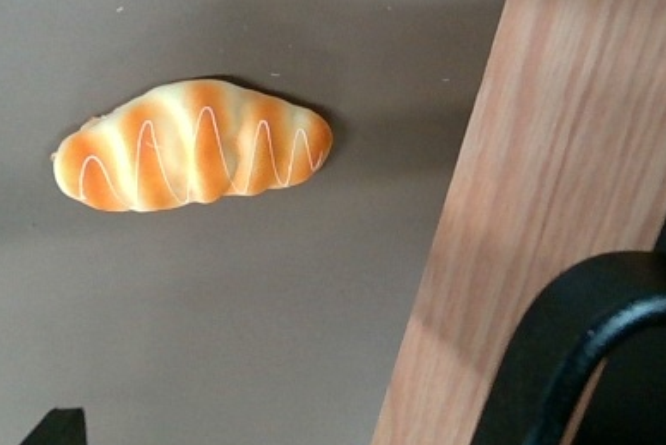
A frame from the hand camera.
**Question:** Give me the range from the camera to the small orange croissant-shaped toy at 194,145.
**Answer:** Somewhere near 315 millimetres.

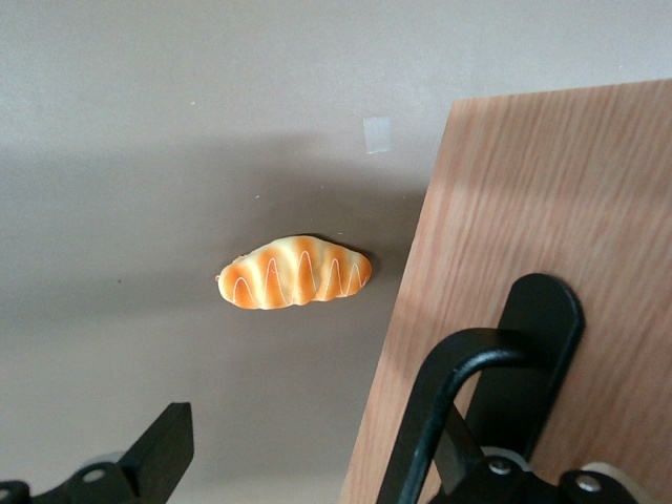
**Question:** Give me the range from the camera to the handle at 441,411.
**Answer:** Somewhere near 123 millimetres.

